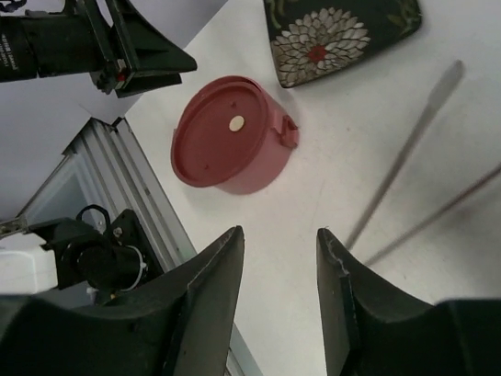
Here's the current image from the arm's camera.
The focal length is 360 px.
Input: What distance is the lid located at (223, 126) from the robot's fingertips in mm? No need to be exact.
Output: 327 mm
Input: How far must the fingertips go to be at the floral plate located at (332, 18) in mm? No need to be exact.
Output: 430 mm
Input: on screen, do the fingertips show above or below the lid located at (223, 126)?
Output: below
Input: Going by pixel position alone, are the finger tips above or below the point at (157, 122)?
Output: below
